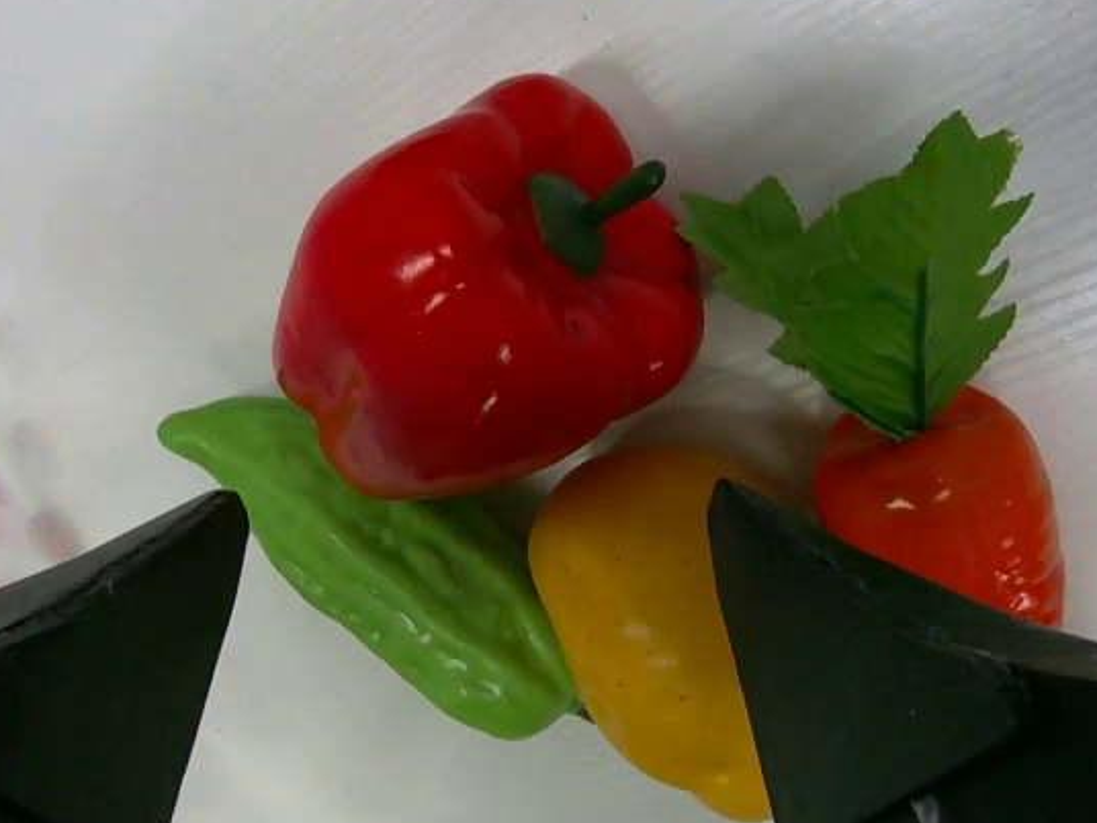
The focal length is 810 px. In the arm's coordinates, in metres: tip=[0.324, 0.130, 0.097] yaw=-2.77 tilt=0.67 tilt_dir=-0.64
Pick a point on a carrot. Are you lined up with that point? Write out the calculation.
Carrot: pixel (940, 500)
Spot straight below the gripper: (494, 489)
Error right in the picture ≈ 0.080 m
Error up in the picture ≈ -0.001 m
Picture right, in the arm's axes = (cos(yaw), sin(yaw)) = (cos(-2.77), sin(-2.77)) = (-0.932, -0.363)
Picture up, in the arm's axes = (-sin(yaw), cos(yaw)) = (0.363, -0.932)
Move = error right × picture right + error up × picture up = 0.080 × (-0.932, -0.363) + (-0.001) × (0.363, -0.932) = (-0.075, -0.028) m
Goal = tip + move = (0.324, 0.130) + (-0.075, -0.028) = (0.249, 0.102) m
Distance to move = √((-0.075)² + (-0.028)²) = 0.080 m
Lined up (within 0.02 m)? 0.080 ≥ 0.02, so no
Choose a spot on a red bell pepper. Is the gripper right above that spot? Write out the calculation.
Red bell pepper: pixel (479, 285)
Spot straight below the gripper: (494, 489)
Error right in the picture ≈ 0.001 m
Error up in the picture ≈ 0.040 m
Picture right, in the arm's axes = (cos(yaw), sin(yaw)) = (cos(-2.77), sin(-2.77)) = (-0.932, -0.363)
Picture up, in the arm's axes = (-sin(yaw), cos(yaw)) = (0.363, -0.932)
Move = error right × picture right + error up × picture up = 0.001 × (-0.932, -0.363) + 0.040 × (0.363, -0.932) = (0.014, -0.038) m
Goal = tip + move = (0.324, 0.130) + (0.014, -0.038) = (0.338, 0.092) m
Distance to move = √(0.014² + (-0.038)²) = 0.040 m
Lined up (within 0.02 m)? 0.040 ≥ 0.02, so no
